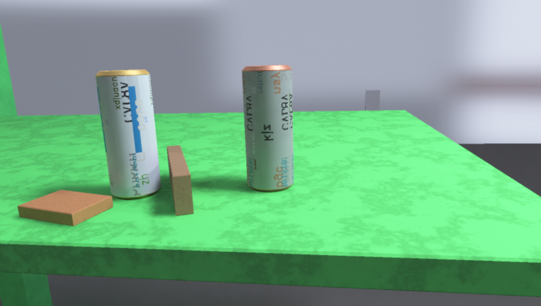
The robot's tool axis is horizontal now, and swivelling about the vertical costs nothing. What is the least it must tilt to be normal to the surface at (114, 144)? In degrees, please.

approximately 0°

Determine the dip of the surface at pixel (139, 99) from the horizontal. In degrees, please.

approximately 90°

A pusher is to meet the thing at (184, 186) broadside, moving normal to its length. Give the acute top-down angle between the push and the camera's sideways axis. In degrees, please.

approximately 16°

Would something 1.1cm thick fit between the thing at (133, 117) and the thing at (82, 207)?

yes

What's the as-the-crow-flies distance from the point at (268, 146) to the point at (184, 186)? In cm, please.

approximately 9.8cm

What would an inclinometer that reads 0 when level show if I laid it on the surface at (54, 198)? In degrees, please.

approximately 0°

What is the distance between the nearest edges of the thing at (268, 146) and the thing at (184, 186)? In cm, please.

approximately 6.5cm

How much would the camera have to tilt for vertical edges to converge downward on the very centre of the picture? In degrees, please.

approximately 76°

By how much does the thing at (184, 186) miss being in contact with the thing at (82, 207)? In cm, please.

approximately 5.9cm

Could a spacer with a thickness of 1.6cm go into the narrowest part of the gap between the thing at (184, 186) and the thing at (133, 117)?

no

